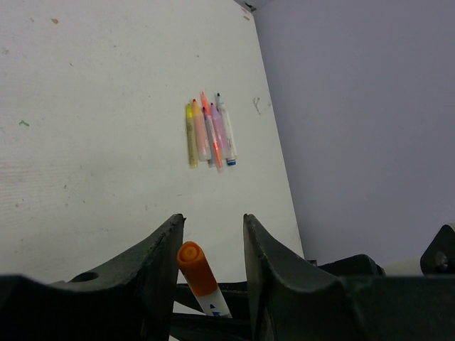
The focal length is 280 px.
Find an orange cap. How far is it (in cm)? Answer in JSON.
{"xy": [192, 261], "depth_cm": 12.0}
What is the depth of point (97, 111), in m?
0.322
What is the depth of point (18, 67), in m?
0.262
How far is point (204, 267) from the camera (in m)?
0.125
